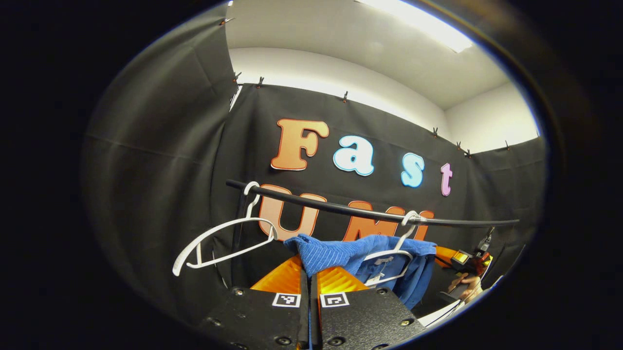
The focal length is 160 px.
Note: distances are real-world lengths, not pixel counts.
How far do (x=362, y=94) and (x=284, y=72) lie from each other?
1.879 ft

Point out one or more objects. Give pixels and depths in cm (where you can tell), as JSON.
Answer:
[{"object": "bright ceiling light", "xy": [423, 24]}, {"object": "blue garment", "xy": [354, 254]}, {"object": "black rail", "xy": [340, 208], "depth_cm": 26.4}, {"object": "empty white hanger", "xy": [219, 238]}]

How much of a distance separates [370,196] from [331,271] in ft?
2.250

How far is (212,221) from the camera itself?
2.171 feet

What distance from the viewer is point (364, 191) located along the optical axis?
2.403 feet

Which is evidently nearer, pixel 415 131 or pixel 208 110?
pixel 208 110

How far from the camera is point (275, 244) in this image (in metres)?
0.715

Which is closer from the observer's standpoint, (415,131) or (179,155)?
(179,155)

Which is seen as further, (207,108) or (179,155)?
(207,108)

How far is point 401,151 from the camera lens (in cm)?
79.8

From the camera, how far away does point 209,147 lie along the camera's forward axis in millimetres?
650

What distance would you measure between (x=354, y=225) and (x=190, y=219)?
788 millimetres

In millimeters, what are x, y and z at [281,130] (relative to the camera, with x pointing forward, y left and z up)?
(767, 155, 283)

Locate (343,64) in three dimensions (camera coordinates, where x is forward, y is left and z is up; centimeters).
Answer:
(89.5, -26.0, 101.8)

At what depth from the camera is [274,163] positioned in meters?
0.728

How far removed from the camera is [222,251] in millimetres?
662

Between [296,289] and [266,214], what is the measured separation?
2.194 feet

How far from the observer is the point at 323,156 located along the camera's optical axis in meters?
0.757
